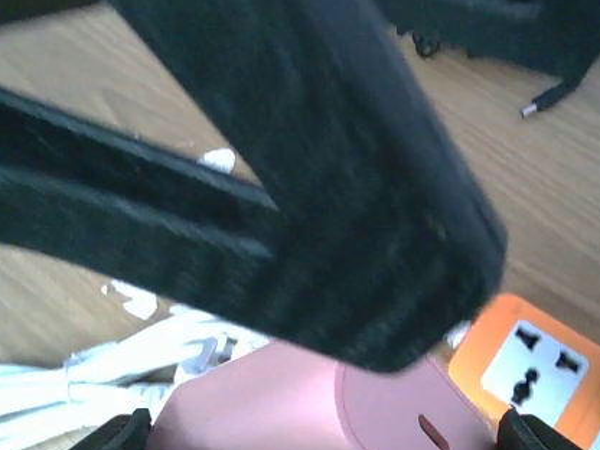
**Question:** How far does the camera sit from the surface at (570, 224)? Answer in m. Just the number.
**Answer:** 0.273

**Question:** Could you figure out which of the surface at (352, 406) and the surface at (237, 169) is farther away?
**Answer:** surface at (237, 169)

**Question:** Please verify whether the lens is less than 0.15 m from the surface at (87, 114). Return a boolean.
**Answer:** False

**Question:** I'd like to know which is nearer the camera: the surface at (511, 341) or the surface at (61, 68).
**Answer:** surface at (511, 341)

